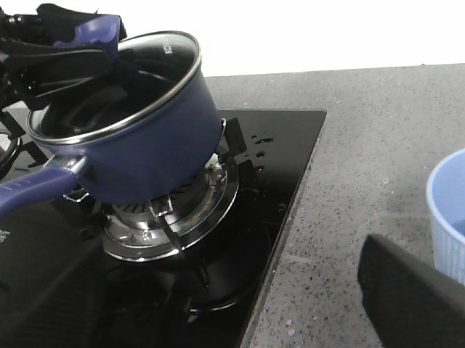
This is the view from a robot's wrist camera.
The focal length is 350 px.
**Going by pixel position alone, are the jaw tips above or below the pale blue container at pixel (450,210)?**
In the shot, the jaw tips are below the pale blue container at pixel (450,210).

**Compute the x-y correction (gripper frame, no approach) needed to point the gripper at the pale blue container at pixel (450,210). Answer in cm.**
Move the gripper 14.3 centimeters right and 4.0 centimeters down.

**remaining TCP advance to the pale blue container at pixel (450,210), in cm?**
That'd be 11.1 centimeters.

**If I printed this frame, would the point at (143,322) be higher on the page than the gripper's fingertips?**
No.

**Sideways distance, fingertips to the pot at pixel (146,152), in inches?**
Close to 2.6 inches left.

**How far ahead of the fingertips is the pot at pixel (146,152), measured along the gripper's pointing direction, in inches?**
Looks like 6.4 inches.

